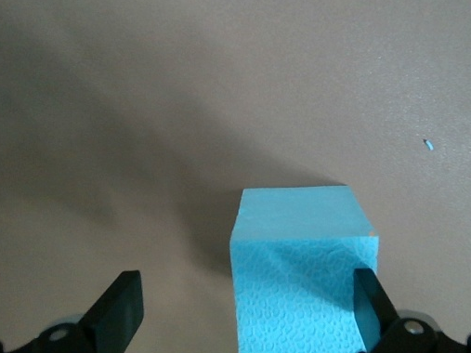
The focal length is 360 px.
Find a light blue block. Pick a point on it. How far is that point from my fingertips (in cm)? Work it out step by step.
Where the fingertips would meet: pixel (248, 275), depth ≈ 16.4 cm
Light blue block: pixel (300, 240), depth ≈ 14.0 cm
Ahead = object depth - fingertip depth = 14.0 - 16.4 = -2.4 cm
Right of the fingertips ≈ 2.2 cm
Down from the fingertips ≈ -2.3 cm
Straight-line distance = √(ahead² + right² + down²) = √((-2.4)² + 2.2² + (-2.3)²) = 4.0 cm
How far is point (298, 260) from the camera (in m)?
0.141
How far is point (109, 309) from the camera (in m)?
0.119
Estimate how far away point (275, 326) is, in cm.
14.7
